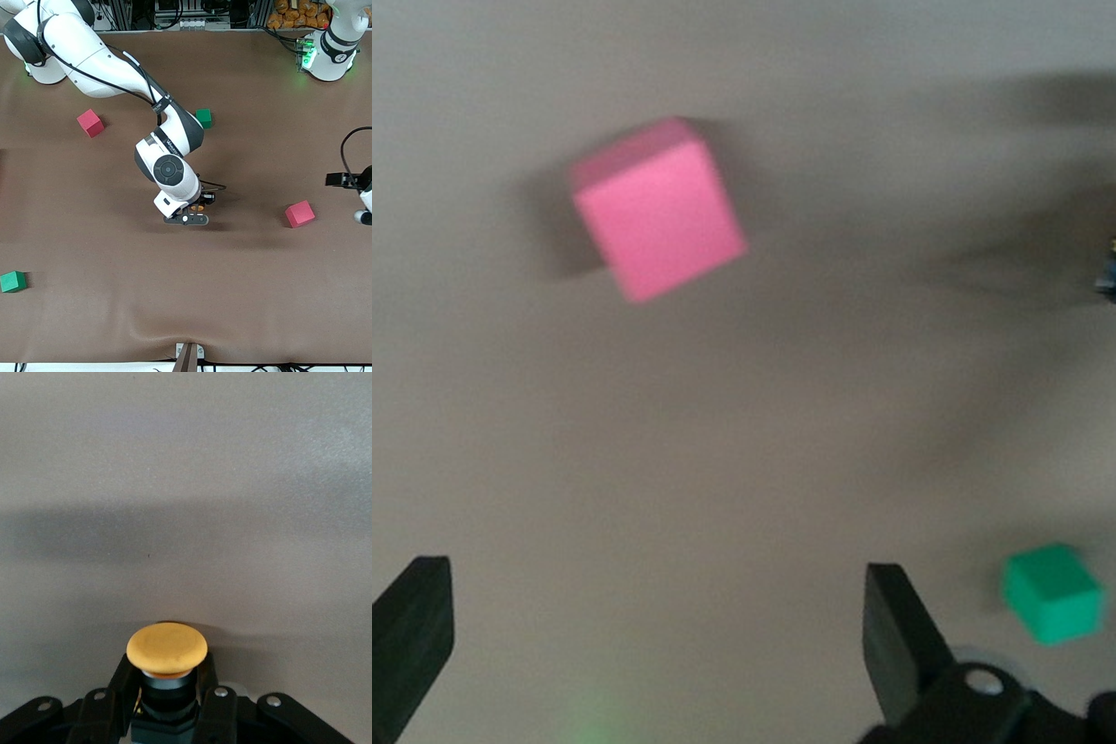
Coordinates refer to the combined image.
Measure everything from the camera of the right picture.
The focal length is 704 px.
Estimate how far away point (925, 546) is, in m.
0.535
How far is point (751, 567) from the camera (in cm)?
50.7
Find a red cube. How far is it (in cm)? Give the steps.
Pixel: (659, 209)
Edge pixels: (593, 238), (721, 177)
Size in the image = sqrt((721 - 593)**2 + (238 - 177)**2) = 142 px
Physical size ~ 6.4 cm
Depth = focal length * physical size / size in the image = 704 * 6.4 / 142 = 31.7 cm
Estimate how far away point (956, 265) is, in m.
0.430
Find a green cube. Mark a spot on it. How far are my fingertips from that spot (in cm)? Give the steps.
Where the fingertips would meet: pixel (659, 602), depth ~ 16.4 cm
Green cube: pixel (1055, 591), depth ~ 53.4 cm
Forward = object depth - fingertip depth = 53.4 - 16.4 = 37.0 cm
Right of the fingertips ~ 28.0 cm
Down from the fingertips ~ 13.2 cm
Straight-line distance = sqrt(forward**2 + right**2 + down**2) = sqrt(37.0**2 + 28.0**2 + 13.2**2) = 48.2 cm
